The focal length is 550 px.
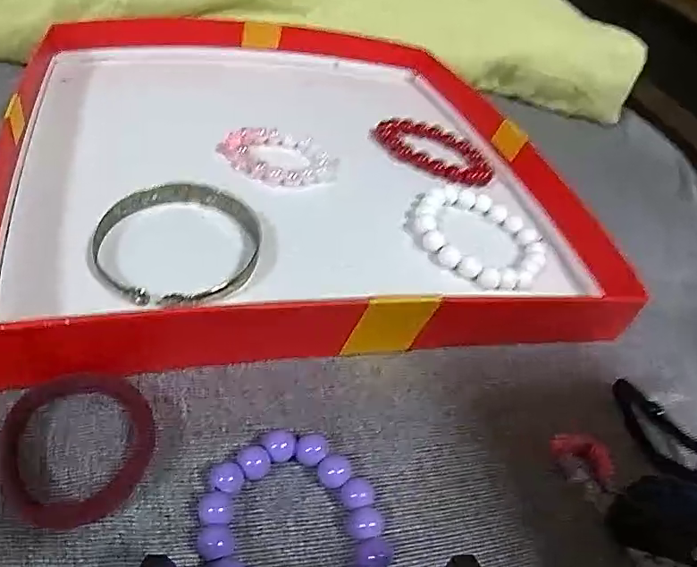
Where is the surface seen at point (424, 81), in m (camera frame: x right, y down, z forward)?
(0.058, -0.154, 0.393)

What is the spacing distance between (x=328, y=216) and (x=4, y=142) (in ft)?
0.472

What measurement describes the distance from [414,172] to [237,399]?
168mm

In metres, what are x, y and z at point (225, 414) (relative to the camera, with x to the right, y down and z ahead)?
(-0.036, 0.038, 0.156)

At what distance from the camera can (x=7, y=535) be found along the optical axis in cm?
11.1

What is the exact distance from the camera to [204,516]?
5.05 inches

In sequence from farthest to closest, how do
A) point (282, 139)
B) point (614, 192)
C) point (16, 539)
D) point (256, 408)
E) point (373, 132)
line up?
point (614, 192)
point (373, 132)
point (282, 139)
point (256, 408)
point (16, 539)

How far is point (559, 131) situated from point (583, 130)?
0.056 meters

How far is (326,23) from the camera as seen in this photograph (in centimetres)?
38.9

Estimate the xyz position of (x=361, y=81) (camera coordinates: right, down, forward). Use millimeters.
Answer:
(11, -143, 367)

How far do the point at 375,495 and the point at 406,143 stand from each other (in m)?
0.213

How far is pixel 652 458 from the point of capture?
18.8 centimetres

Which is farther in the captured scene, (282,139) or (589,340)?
(282,139)

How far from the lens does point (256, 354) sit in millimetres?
170

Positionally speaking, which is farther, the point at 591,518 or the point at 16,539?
the point at 591,518

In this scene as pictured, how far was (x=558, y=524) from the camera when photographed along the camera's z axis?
6.23 inches

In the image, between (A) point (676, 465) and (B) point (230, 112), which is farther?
(B) point (230, 112)

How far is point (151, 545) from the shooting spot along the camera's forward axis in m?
0.121

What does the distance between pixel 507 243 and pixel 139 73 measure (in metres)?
0.234

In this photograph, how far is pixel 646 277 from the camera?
1.009 feet

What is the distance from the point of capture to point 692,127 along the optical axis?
775mm

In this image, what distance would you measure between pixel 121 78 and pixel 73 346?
221mm

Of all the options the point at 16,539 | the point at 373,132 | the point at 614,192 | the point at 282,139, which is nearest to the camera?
the point at 16,539
